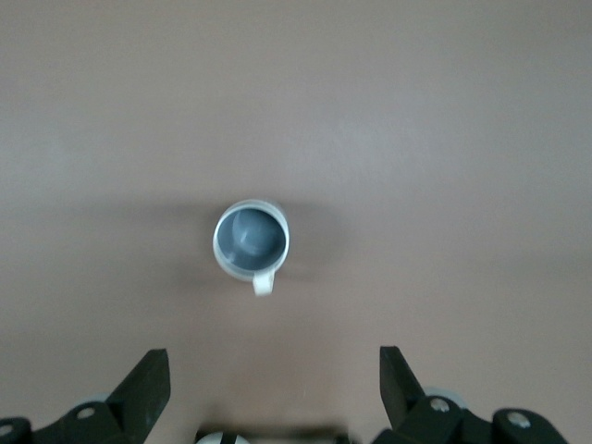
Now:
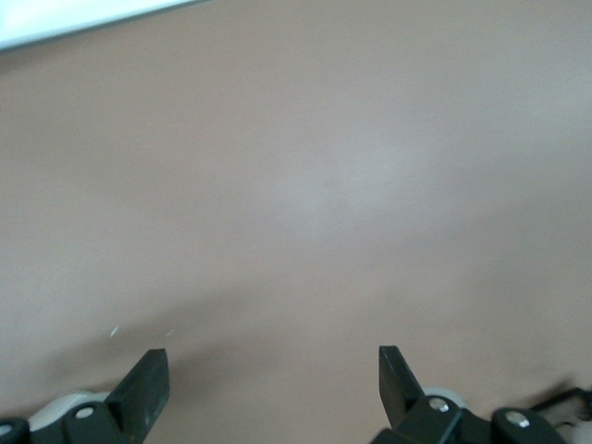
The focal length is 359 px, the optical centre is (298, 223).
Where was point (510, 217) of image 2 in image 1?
[347, 261]
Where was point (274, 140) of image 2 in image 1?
[139, 102]
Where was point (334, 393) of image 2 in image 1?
[120, 347]
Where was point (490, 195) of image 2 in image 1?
[336, 232]
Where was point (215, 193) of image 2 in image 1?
[68, 134]
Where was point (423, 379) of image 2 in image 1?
[203, 368]
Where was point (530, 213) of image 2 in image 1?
[370, 264]
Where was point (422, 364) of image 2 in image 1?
[207, 356]
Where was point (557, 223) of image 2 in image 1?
[394, 284]
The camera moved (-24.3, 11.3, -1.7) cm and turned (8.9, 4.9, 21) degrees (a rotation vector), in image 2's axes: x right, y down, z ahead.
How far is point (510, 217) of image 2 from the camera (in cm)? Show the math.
In image 1: (347, 261)
Lens distortion: small
Corrected for the turn = (347, 261) rotated by (-8.9, -4.9, -21) degrees = (338, 302)
Disparity in x = 338 - 510 = -172 px
Pixels from centre = 338 - 298 = 40 px
Depth = (focal length · move right - pixels from centre · move ahead) / disparity = (359 · (-24.3) - 40 · (-1.7)) / (-172) = (-8723.7 - (-68)) / (-172) = -8655.7 / (-172) = 50.3 cm
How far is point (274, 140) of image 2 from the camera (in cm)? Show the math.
In image 1: (139, 102)
Lens distortion: small
Corrected for the turn = (139, 102) rotated by (-8.9, -4.9, -21) degrees = (82, 227)
Disparity in x = 82 - 274 = -192 px
Pixels from centre = 82 - 298 = -216 px
Depth = (focal length · move right - pixels from centre · move ahead) / disparity = (359 · (-24.3) - (-216) · (-1.7)) / (-192) = (-8723.7 - 367.2) / (-192) = -9090.9 / (-192) = 47.3 cm
